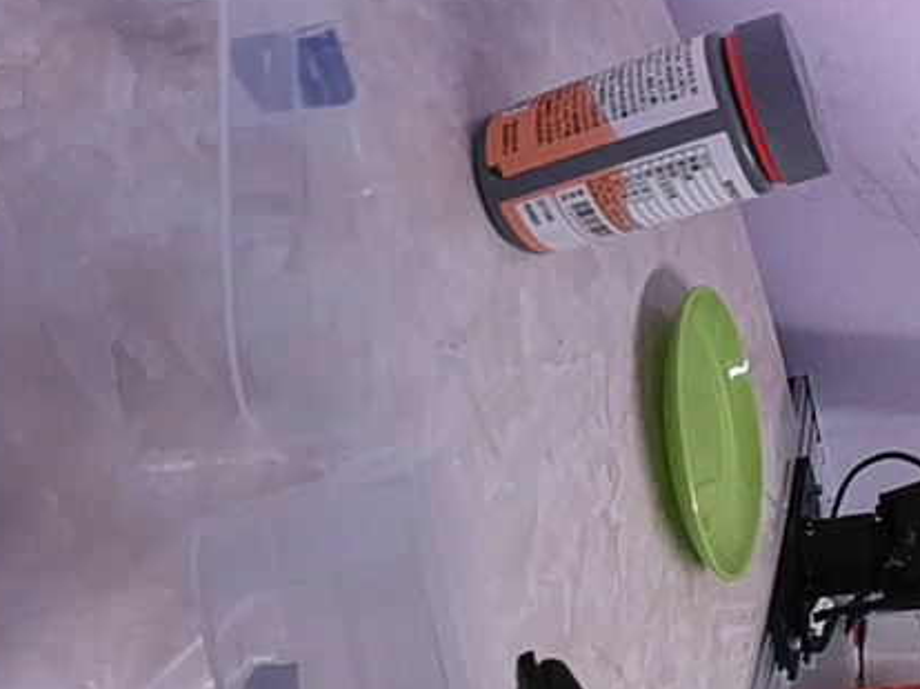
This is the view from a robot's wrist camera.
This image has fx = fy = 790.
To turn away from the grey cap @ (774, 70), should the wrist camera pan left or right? left
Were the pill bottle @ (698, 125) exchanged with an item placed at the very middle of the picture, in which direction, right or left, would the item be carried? right
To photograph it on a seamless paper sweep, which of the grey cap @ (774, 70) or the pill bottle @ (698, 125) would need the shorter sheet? the grey cap
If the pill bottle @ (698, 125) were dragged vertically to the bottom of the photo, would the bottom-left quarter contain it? no
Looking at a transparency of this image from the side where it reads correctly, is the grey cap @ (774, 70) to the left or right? right
